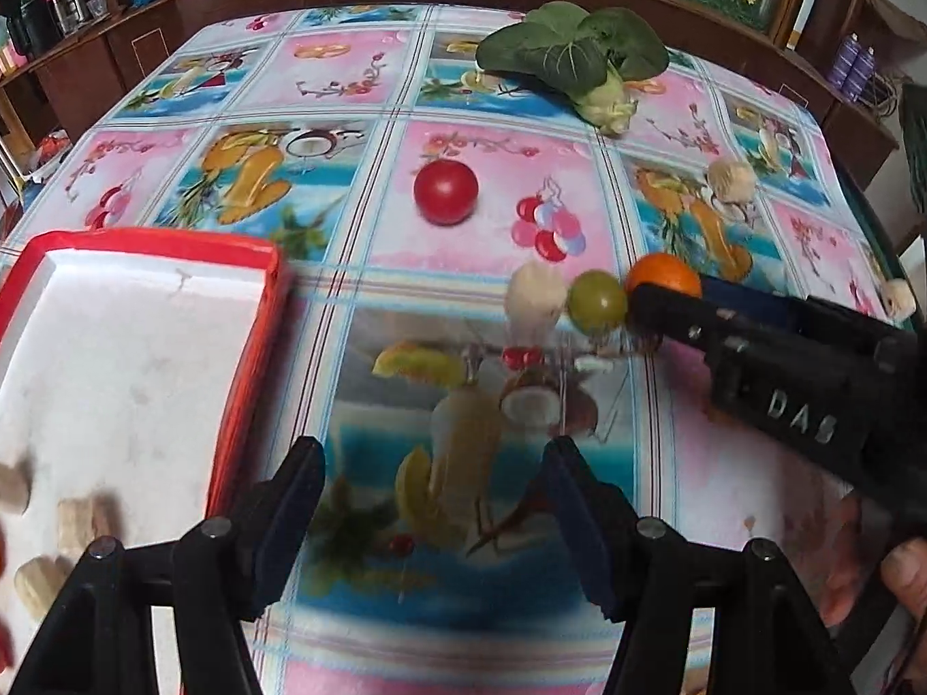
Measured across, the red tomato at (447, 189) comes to 3.0 centimetres.
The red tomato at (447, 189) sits 18.5 centimetres from the camera.
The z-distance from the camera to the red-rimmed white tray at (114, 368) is 15.8 centimetres.
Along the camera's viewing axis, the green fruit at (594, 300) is 15.9 centimetres out.
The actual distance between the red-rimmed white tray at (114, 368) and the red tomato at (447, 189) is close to 18.1 centimetres.
